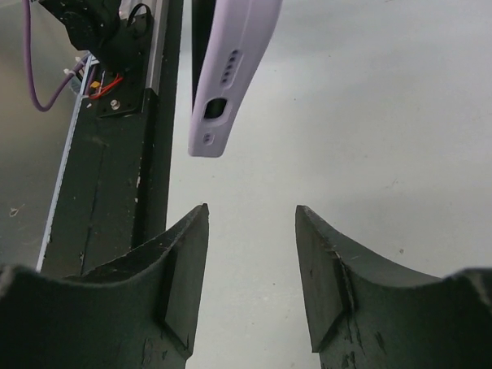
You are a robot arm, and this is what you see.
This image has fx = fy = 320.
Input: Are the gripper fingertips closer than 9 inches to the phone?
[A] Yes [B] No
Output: [A]
